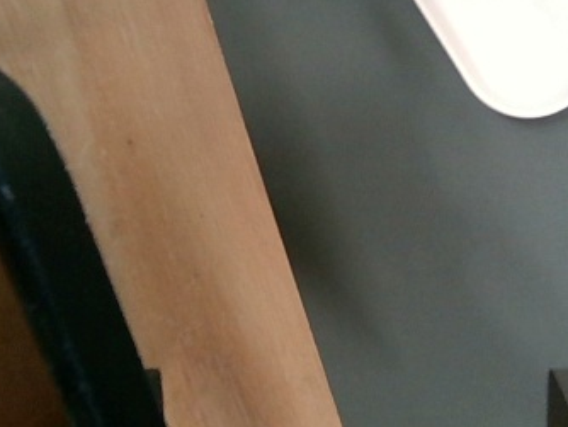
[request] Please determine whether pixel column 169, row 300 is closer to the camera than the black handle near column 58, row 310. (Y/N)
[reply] N
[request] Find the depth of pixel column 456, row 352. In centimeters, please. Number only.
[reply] 40.3
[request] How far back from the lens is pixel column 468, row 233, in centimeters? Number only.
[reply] 36.8
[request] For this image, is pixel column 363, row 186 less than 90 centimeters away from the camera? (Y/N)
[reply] Y
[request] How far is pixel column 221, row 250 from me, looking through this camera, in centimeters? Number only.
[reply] 19.5
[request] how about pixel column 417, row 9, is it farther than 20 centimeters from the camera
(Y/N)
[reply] Y
